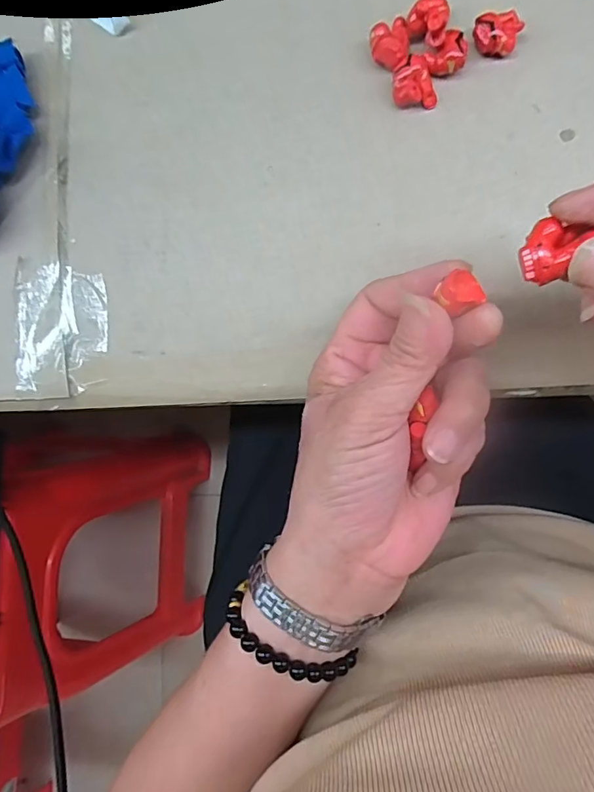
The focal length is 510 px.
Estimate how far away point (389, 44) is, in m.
0.24
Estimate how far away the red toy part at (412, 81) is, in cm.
24.0
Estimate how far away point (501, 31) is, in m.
0.23
